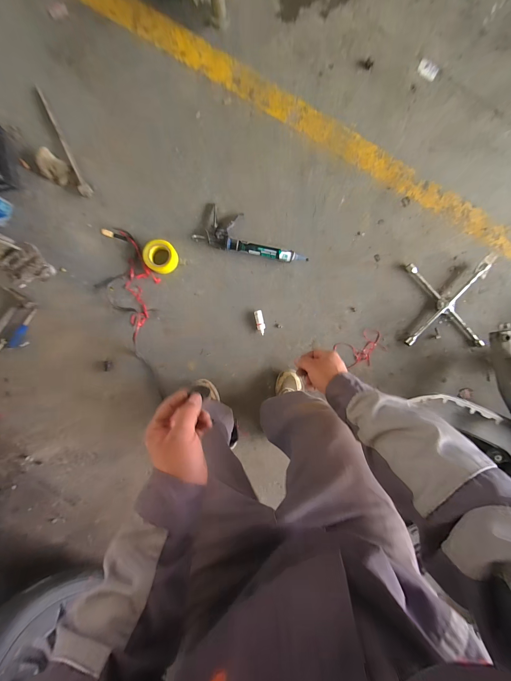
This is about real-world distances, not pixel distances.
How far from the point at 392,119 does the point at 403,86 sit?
0.490 feet

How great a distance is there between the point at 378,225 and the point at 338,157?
1.010 feet

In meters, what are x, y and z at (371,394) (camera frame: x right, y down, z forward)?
(0.170, 0.079, 0.393)

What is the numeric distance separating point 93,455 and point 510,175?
6.473 ft

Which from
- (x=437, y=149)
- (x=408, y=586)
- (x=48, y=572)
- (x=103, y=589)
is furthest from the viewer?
(x=437, y=149)

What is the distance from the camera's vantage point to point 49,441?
1022mm

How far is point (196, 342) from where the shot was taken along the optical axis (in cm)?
103.1

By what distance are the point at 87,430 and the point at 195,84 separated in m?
1.38

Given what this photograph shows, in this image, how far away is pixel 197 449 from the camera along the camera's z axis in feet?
1.05

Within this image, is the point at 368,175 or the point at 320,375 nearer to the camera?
the point at 320,375

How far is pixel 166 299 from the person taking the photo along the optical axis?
1.03m

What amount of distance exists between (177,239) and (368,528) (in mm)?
1015

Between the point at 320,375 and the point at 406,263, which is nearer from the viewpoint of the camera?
the point at 320,375

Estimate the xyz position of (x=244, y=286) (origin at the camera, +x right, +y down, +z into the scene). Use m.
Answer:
(-0.043, -0.207, 1.042)

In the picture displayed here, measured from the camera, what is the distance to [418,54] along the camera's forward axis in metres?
1.07

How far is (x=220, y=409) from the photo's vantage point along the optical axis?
91.0 cm

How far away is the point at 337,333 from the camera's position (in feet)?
3.50

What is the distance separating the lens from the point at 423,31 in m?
1.08

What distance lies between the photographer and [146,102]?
1.02 metres

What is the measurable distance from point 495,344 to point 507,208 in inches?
22.62

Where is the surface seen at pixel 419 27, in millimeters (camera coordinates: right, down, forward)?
(652, -1241, 1073)

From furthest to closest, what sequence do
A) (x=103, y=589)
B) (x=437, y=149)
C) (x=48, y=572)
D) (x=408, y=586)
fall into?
(x=437, y=149) > (x=48, y=572) > (x=408, y=586) > (x=103, y=589)

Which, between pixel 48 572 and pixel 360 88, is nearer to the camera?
pixel 48 572
